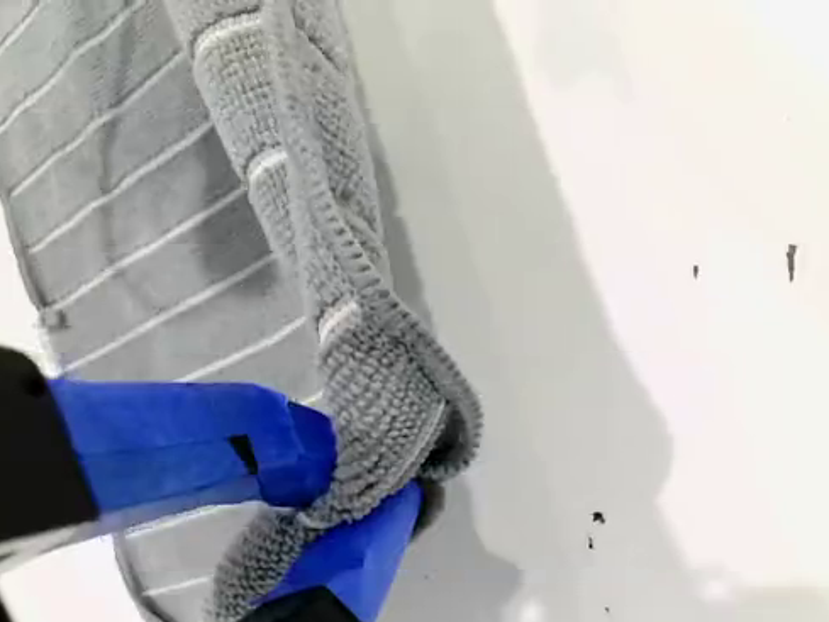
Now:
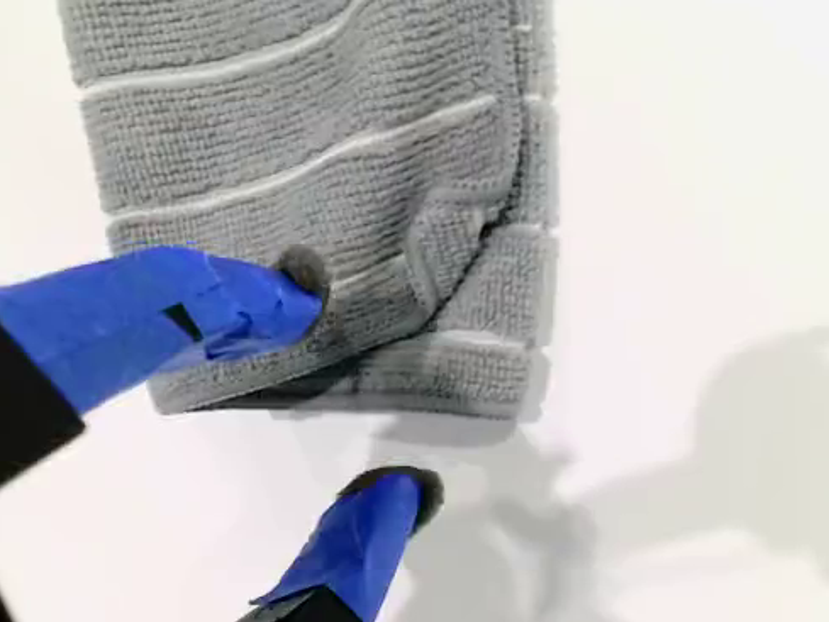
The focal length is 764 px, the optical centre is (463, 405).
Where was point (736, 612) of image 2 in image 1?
out of view
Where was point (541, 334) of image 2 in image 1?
out of view
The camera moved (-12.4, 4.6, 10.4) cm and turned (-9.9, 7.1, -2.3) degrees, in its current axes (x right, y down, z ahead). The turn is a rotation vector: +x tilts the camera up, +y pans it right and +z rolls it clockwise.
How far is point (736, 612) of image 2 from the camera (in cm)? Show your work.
Same point in image 1: out of view, so can't triangulate
Estimated depth ~ 17.9 cm
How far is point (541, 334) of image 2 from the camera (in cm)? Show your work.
Same point in image 1: out of view, so can't triangulate
Estimated depth ~ 17.3 cm
